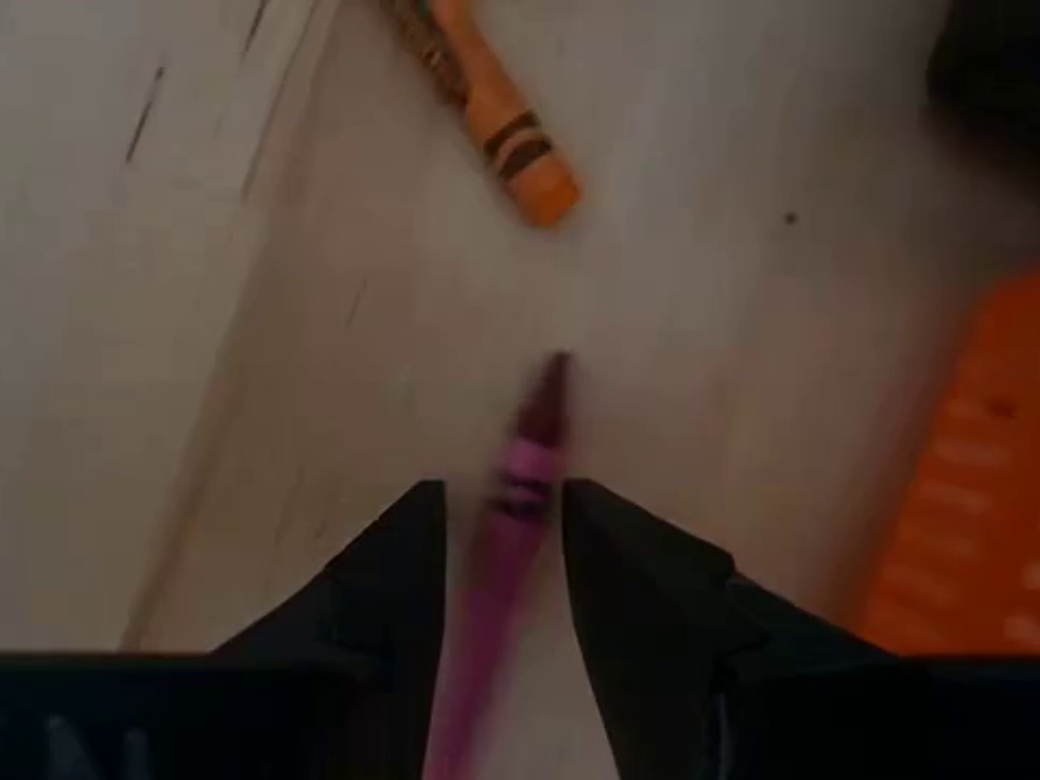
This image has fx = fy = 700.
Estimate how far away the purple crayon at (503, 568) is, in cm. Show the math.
Physical span ~ 1.1 cm
Edges: (467, 557), (529, 576)
Span in pixels = sqrt((529 - 467)**2 + (576 - 557)**2) = 65 px
Distance from the camera = focal length * physical span / span in pixels = 700 * 1.1 / 65 = 11.8 cm
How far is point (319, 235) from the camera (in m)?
0.104
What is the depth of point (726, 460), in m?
0.116
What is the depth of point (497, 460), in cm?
11.1
